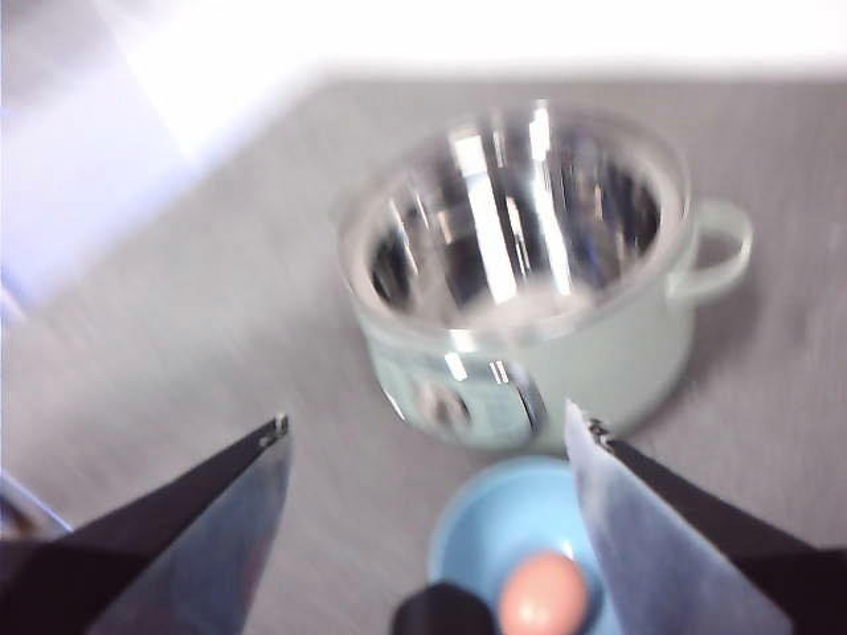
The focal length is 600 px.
My fingers need to get to the blue plate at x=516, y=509. Left or right, up or down, forward or back, by how much each, in centimeters? Tell me briefly.
Answer: Move 5.3cm to the right, 17.9cm down and 19.2cm forward.
Before grasping the egg, should you move the gripper right? Yes or no?
Answer: Yes
Measured only along the gripper's pointing direction, how far away from the fingertips is the egg, in centimeters? Tell me briefly.
Answer: 13.6cm.
Using the camera on my hand, how far up or down is the egg from where I point, in centimeters? Tell me briefly.
Answer: 19.0cm down.
